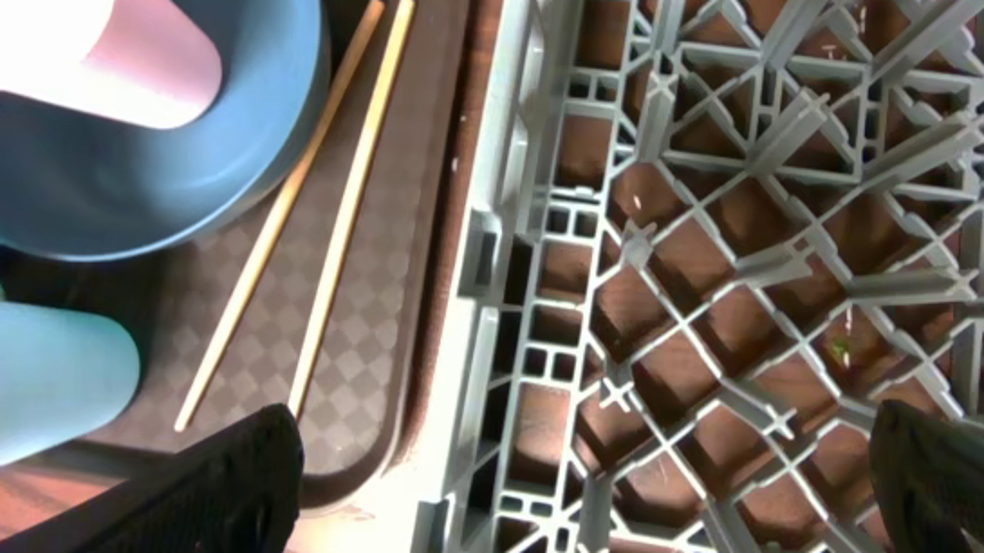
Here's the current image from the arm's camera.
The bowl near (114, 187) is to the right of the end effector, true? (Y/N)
N.
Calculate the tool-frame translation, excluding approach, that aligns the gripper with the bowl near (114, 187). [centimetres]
Left by 24 cm, down by 3 cm.
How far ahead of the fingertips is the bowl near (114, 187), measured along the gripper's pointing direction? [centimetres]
22 cm.
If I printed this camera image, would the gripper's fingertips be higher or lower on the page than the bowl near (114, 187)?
Lower.
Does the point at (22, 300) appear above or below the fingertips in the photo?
Above.
